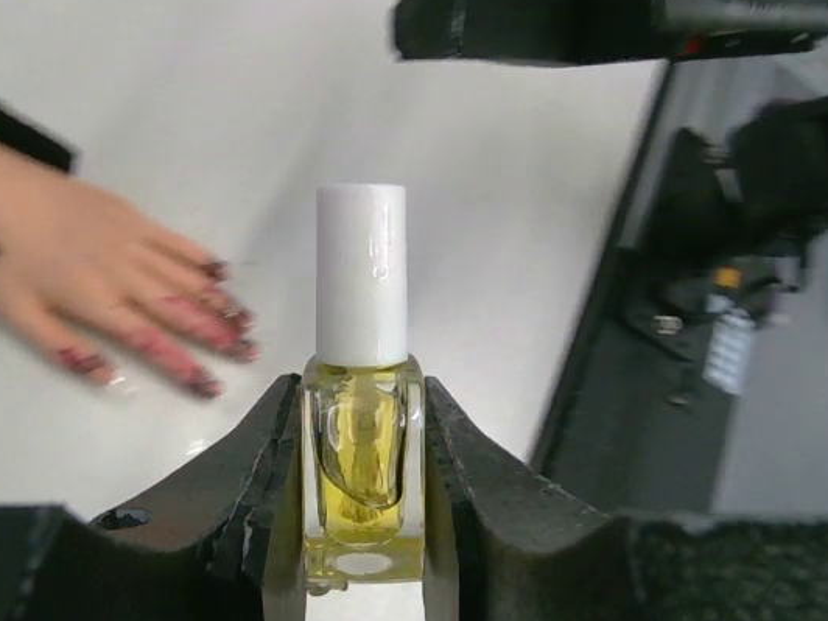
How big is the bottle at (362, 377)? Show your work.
Physical size ≈ 6.7 cm
Endpoints: (362, 185), (362, 581)
Size in the image = 581 − 185 = 396 px
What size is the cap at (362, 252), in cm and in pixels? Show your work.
Physical size ≈ 3.1 cm
Endpoints: (362, 184), (362, 366)
Size in the image = 366 − 184 = 182 px
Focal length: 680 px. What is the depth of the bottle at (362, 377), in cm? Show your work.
Depth = focal length × physical size ÷ size in the image = 680 × 6.7 ÷ 396 = 11.5 cm
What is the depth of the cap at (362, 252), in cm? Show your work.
Depth = focal length × physical size ÷ size in the image = 680 × 3.1 ÷ 182 = 11.6 cm
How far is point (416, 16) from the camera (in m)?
0.20
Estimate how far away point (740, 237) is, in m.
0.48
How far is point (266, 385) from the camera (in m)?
0.39
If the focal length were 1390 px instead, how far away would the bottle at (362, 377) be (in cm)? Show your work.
Depth = focal length × physical size ÷ size in the image = 1390 × 6.7 ÷ 396 = 23.5 cm
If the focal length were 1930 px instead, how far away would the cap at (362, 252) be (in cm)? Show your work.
Depth = focal length × physical size ÷ size in the image = 1930 × 3.1 ÷ 182 = 32.9 cm
